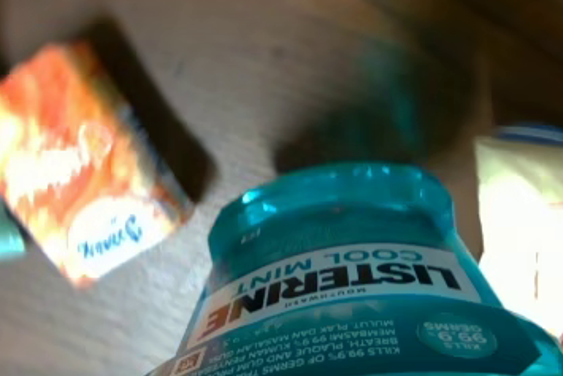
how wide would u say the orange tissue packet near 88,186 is The orange tissue packet near 88,186 has a width of 56 millimeters.
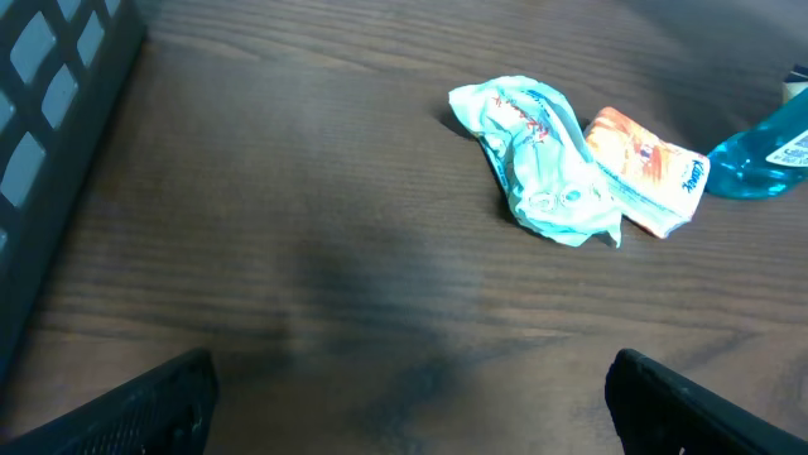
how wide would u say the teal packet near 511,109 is The teal packet near 511,109 has a width of 49 millimeters.
